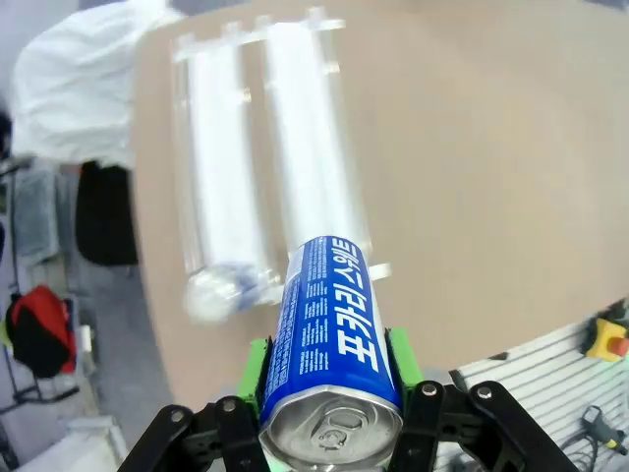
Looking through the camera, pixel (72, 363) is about 114.8 cm away.
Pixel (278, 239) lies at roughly 44.4 cm from the camera.
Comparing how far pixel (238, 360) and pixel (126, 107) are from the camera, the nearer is pixel (238, 360).
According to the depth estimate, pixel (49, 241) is 119.0 cm from the camera.
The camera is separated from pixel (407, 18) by 46.3 cm.
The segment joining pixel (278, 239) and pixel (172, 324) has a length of 18.3 cm.
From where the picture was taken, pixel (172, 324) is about 44.1 cm away.
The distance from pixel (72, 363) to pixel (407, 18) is 155.6 cm.
